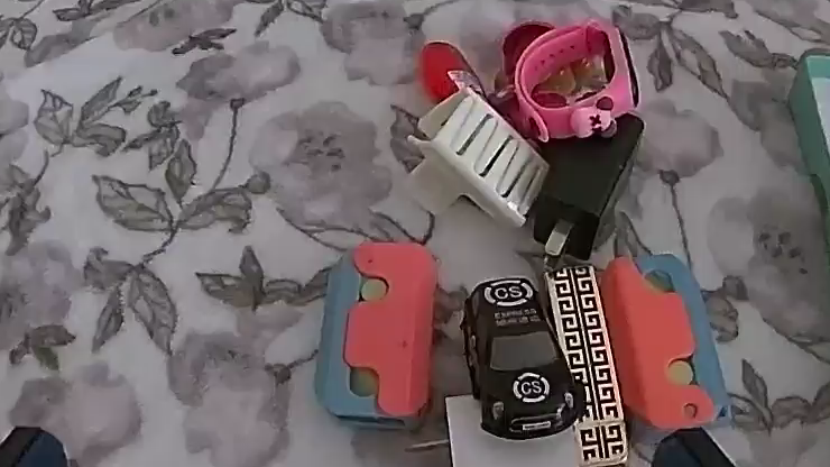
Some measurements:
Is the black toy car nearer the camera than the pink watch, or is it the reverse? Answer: The black toy car
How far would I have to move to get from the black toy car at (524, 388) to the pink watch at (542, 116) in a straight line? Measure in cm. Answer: 10.5 cm
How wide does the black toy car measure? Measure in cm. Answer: 2.9 cm
